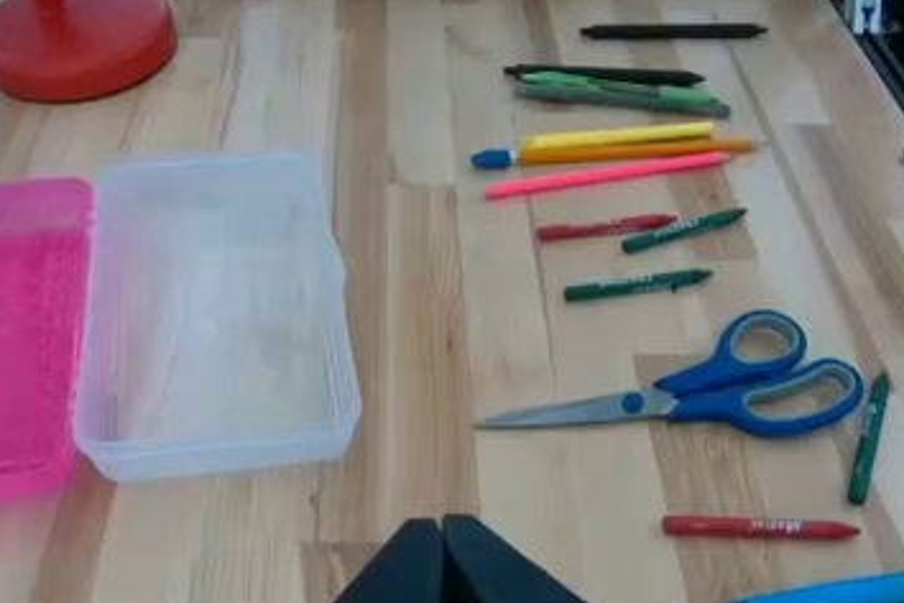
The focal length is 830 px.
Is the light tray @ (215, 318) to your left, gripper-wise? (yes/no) Yes
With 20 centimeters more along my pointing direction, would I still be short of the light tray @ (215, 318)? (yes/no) Yes
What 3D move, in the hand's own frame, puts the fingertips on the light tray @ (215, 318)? 9.6 centimeters to the left; 5.2 centimeters down; 35.4 centimeters forward
